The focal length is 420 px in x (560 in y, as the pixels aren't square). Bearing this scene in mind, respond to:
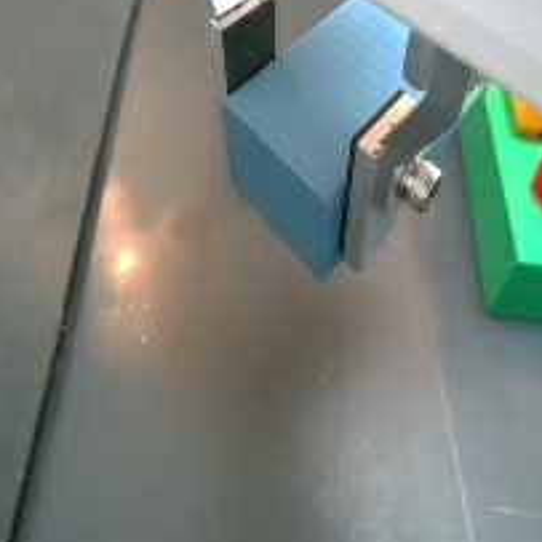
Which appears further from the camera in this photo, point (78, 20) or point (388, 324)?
point (78, 20)

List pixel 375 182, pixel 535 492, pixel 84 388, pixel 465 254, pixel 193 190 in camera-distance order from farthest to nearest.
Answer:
pixel 193 190 > pixel 465 254 > pixel 84 388 > pixel 535 492 > pixel 375 182

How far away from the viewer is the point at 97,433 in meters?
0.257

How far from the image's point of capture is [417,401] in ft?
0.849

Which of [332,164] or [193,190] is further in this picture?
[193,190]

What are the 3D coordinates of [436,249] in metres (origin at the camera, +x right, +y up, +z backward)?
(0.124, 0.012, -0.307)

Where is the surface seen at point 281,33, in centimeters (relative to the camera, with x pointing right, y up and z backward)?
(1.1, 18.3, -42.4)

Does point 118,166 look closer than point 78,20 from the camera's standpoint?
Yes

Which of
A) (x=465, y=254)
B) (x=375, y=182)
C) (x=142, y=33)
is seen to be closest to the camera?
(x=375, y=182)

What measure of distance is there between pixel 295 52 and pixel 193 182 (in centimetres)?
20.9

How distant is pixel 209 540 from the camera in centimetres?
22.9

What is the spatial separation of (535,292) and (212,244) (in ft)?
0.724

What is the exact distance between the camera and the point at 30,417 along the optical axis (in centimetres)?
25.0

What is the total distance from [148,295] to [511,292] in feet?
0.799

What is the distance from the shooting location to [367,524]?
0.756 ft

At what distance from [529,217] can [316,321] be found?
0.144 metres

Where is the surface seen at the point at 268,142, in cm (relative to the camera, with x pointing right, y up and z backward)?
(-0.1, 2.9, -12.7)

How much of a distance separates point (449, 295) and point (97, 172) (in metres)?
0.287

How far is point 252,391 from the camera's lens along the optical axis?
0.265 metres

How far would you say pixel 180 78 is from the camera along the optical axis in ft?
1.303

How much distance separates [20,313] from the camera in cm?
26.3

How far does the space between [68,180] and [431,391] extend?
0.925ft

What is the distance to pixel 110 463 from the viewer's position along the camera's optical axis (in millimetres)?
249
